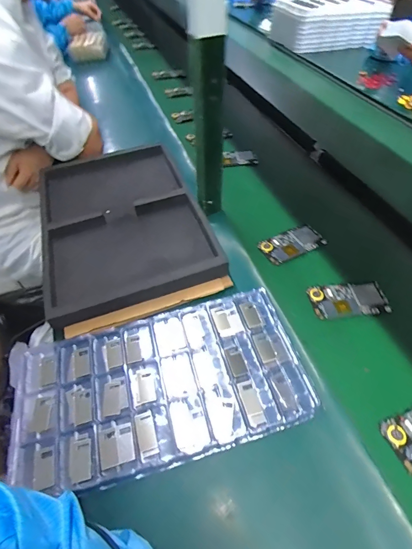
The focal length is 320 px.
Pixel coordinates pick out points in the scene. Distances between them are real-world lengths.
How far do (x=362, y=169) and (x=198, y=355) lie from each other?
68.9cm

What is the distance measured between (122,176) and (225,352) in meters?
0.481

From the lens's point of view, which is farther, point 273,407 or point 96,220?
point 96,220

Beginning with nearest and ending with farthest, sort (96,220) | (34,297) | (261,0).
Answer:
(96,220) < (34,297) < (261,0)

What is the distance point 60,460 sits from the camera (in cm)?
39.2

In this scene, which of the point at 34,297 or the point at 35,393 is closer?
the point at 35,393

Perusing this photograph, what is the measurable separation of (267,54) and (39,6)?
3.058 ft

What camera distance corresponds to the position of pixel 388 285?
0.572 meters

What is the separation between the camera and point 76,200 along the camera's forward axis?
70.4cm

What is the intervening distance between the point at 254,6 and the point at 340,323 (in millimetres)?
2067

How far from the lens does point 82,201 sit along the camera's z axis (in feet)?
2.293

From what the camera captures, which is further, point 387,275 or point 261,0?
point 261,0

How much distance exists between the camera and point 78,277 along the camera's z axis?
1.944 feet

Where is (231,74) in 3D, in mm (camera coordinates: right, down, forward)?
(94, -729, 1162)

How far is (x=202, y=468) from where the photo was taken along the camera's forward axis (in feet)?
1.264

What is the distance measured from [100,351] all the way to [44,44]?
751mm

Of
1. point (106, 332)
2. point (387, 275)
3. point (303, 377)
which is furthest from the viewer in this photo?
point (387, 275)

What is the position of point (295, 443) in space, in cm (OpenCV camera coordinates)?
(11.1, 20.9, 39.6)

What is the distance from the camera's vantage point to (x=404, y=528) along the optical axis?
0.334 metres

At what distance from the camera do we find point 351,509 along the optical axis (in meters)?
0.353

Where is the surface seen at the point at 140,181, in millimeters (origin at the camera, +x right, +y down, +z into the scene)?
(-147, -209, 718)

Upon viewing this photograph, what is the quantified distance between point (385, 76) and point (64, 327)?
134.8 centimetres

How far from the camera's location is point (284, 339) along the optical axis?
1.558 ft
